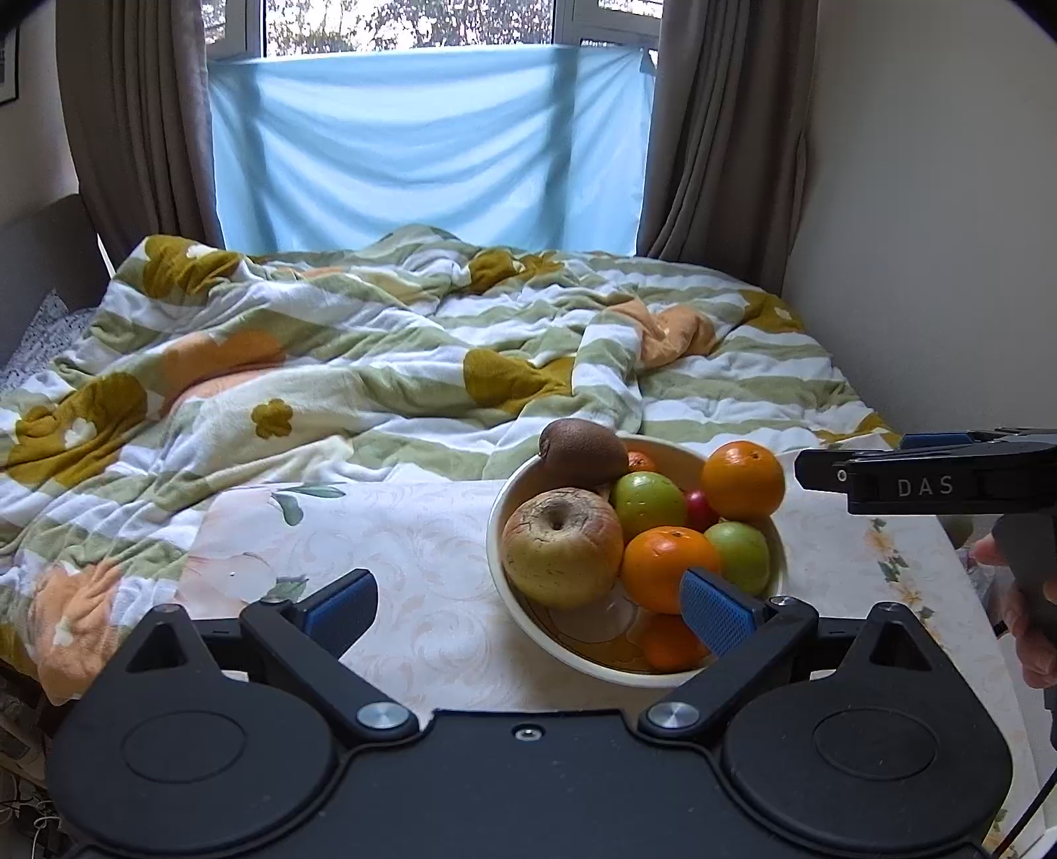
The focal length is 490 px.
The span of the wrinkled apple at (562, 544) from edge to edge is seven centimetres.
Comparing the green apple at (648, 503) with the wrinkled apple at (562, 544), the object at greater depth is the green apple.
